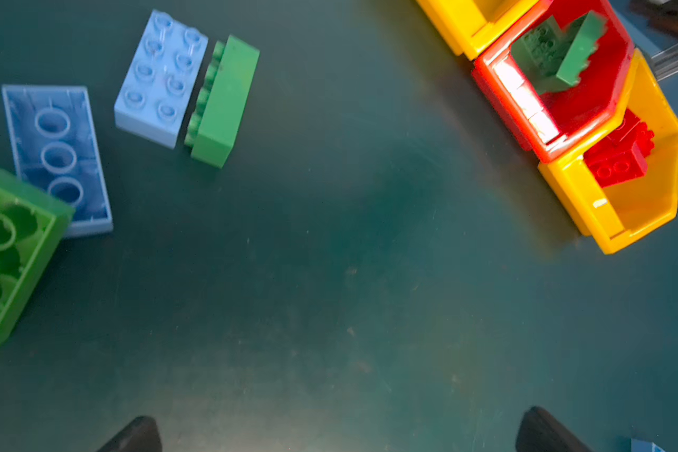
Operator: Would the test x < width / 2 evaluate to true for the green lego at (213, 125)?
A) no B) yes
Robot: B) yes
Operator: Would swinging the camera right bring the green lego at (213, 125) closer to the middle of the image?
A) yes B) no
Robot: B) no
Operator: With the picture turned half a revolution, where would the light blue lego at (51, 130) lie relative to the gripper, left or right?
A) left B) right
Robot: B) right
